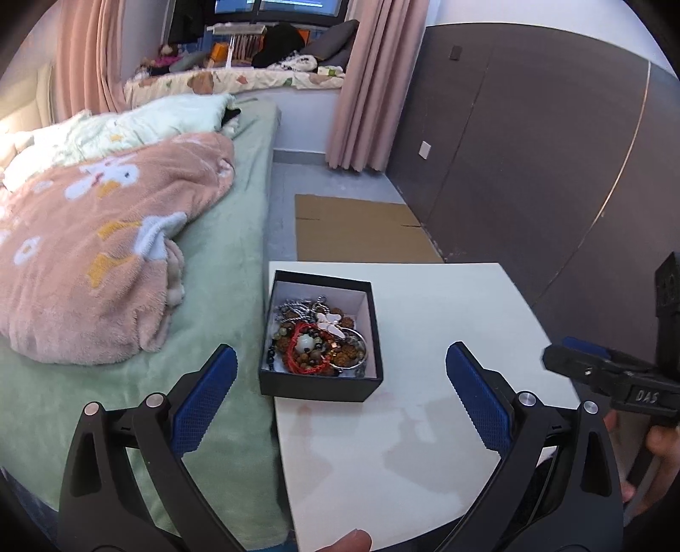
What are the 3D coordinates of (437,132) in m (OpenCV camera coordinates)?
(0.523, -0.755, 1.202)

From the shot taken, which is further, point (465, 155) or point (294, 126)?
point (294, 126)

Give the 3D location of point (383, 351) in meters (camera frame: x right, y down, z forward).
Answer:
(0.051, 0.094, 0.296)

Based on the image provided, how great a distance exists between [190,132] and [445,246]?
1.159m

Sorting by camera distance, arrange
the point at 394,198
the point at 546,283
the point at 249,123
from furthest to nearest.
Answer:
the point at 394,198 → the point at 249,123 → the point at 546,283

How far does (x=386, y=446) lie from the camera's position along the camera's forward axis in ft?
0.701

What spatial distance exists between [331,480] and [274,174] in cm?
165.1

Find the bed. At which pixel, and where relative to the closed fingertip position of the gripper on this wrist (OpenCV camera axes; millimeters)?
[230, 263], offset (-157, -47, 221)

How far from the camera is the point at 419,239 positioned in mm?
1310

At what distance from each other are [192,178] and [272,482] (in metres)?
0.502

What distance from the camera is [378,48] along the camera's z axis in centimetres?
110.4

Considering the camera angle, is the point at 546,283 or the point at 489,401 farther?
the point at 546,283

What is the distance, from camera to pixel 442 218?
1227 mm

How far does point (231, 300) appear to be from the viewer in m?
0.309

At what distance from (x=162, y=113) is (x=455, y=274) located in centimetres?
94.3

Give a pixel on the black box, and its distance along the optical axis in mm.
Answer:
(322,389), 214 mm

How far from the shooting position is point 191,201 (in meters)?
0.389

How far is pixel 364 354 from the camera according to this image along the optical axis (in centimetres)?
25.7

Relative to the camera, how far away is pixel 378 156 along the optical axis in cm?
167.9
